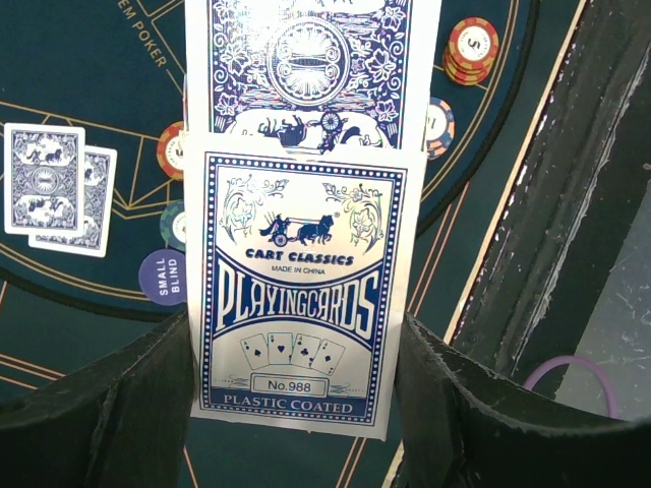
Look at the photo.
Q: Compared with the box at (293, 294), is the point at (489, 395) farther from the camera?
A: No.
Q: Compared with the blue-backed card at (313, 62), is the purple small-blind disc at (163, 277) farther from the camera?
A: Yes.
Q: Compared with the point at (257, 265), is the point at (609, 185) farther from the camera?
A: Yes.
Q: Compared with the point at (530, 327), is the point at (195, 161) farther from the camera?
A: No.
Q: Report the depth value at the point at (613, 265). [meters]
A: 0.391
